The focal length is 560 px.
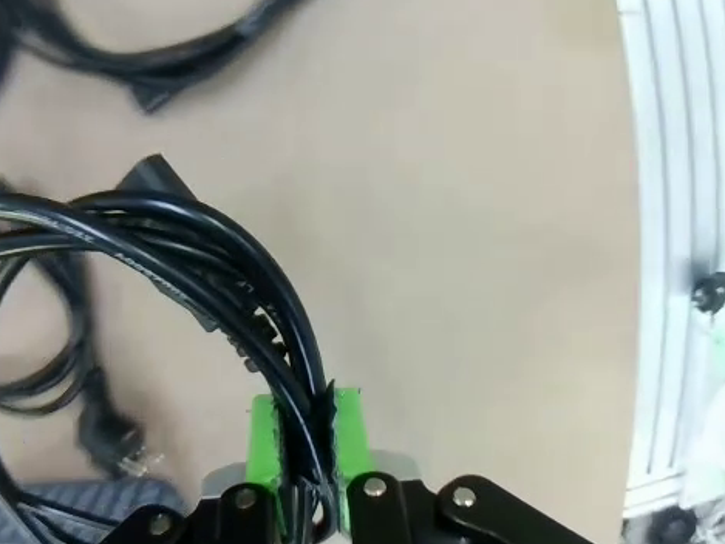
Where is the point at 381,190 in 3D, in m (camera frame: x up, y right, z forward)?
(0.041, 0.010, 0.279)

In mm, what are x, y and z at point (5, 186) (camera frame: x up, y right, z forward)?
(48, -189, 254)

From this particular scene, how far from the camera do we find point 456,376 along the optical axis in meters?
0.317

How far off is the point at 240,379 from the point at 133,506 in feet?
0.357

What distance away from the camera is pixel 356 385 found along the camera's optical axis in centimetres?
31.6

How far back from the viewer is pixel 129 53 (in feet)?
0.741

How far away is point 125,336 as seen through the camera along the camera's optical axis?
300 mm

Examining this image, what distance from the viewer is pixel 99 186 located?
270 millimetres

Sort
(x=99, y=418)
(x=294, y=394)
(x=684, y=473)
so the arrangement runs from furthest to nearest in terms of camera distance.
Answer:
(x=684, y=473)
(x=99, y=418)
(x=294, y=394)

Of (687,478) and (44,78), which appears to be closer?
(44,78)

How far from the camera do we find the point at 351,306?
0.983 ft

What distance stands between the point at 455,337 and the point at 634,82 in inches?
10.59

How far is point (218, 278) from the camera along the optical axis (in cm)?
13.3

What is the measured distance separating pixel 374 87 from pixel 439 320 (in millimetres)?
128

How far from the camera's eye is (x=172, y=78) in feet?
0.773

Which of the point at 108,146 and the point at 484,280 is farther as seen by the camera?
the point at 484,280

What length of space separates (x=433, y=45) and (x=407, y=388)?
0.615 ft
